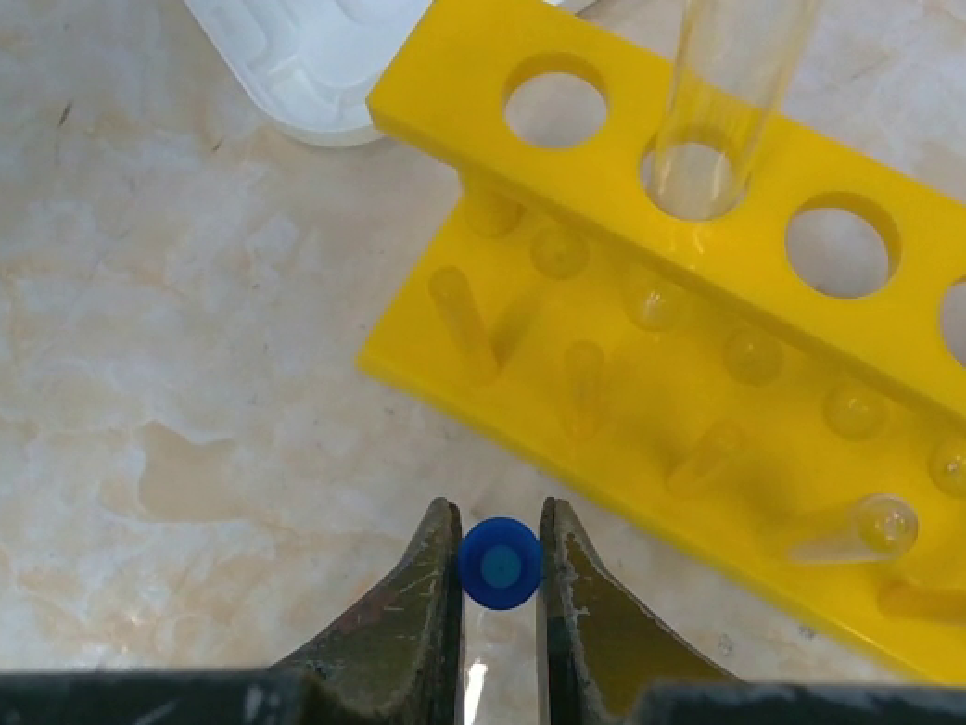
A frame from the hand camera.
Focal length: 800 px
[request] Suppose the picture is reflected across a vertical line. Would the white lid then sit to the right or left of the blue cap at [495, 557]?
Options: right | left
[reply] right
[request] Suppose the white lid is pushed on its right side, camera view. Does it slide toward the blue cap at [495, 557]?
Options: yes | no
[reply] no
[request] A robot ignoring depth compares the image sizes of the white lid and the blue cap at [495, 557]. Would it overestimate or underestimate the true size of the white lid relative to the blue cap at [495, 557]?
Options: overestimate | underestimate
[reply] underestimate
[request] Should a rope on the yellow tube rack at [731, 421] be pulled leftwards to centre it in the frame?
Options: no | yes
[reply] yes
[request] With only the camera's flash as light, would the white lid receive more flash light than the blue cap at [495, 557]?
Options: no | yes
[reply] no
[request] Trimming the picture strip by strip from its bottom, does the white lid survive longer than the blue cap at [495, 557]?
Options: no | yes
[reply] yes
